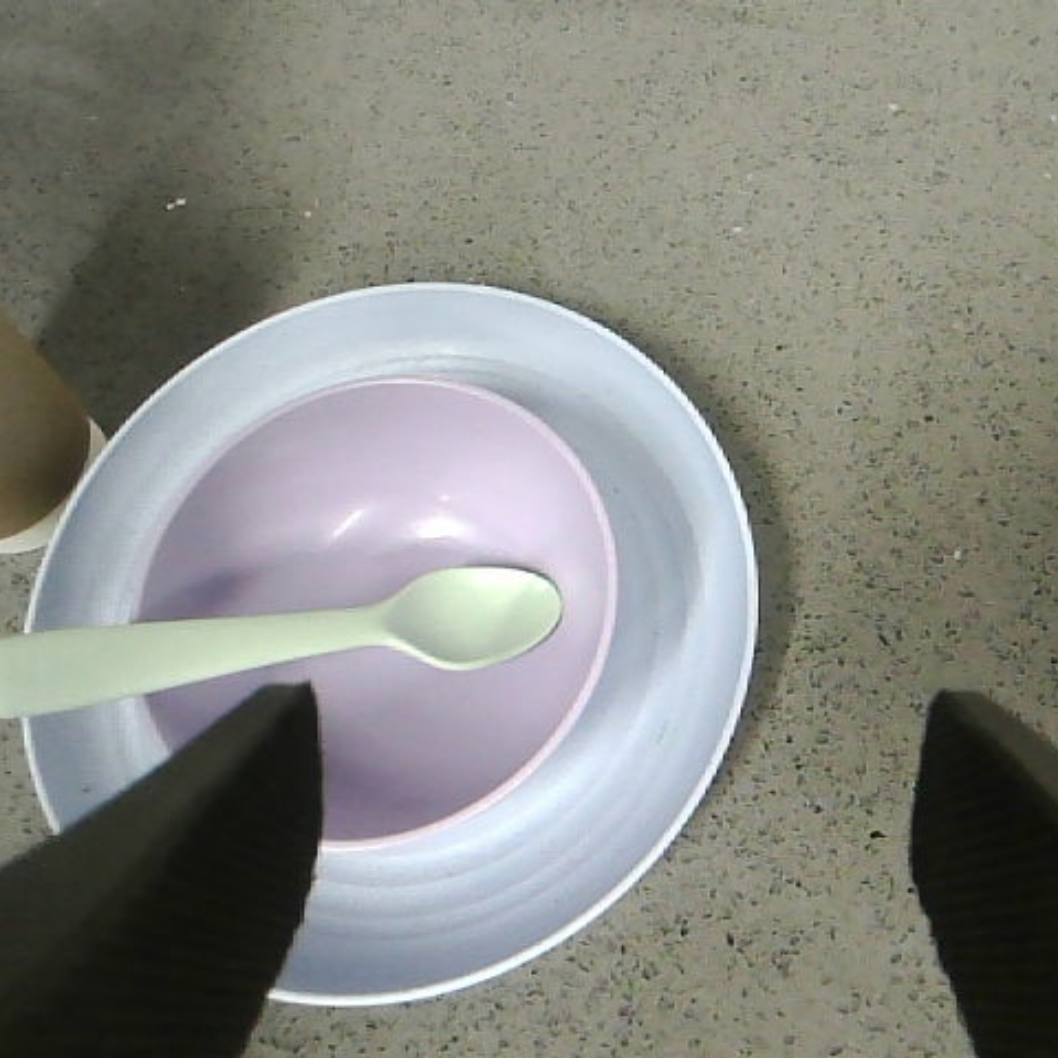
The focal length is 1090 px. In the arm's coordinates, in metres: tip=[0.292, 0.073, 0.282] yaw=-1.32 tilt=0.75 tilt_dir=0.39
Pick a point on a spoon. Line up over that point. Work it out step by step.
Spoon: pixel (474, 616)
Going straight down, the gripper lands at: (703, 859)
Gap right in the picture ≈ -0.069 m
Gap up in the picture ≈ 0.069 m
Picture right, in the arm's axes = (cos(yaw), sin(yaw)) = (cos(-1.32), sin(-1.32)) = (0.248, -0.969)
Picture up, in the arm's axes = (-sin(yaw), cos(yaw)) = (0.969, 0.248)
Move = gap right · picture right + gap up · picture up = -0.069 · (0.248, -0.969) + 0.069 · (0.969, 0.248) = (0.050, 0.084) m
New position = tip + move = (0.292, 0.073) + (0.050, 0.084) = (0.342, 0.157) m
Length of the move = √(0.050² + 0.084²) = 0.098 m
Lined up before the move (within 0.02 m)? 0.098 ≥ 0.02, so no
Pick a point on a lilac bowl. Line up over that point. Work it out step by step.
Lilac bowl: pixel (380, 483)
Going straight down, the gripper lands at: (703, 859)
Gap right in the picture ≈ -0.102 m
Gap up in the picture ≈ 0.113 m
Picture right, in the arm's axes = (cos(yaw), sin(yaw)) = (cos(-1.32), sin(-1.32)) = (0.248, -0.969)
Picture up, in the arm's axes = (-sin(yaw), cos(yaw)) = (0.969, 0.248)
Move = gap right · picture right + gap up · picture up = -0.102 · (0.248, -0.969) + 0.113 · (0.969, 0.248) = (0.084, 0.127) m
New position = tip + move = (0.292, 0.073) + (0.084, 0.127) = (0.376, 0.200) m
Length of the move = √(0.084² + 0.127²) = 0.152 m
Lined up before the move (within 0.02 m)? 0.152 ≥ 0.02, so no
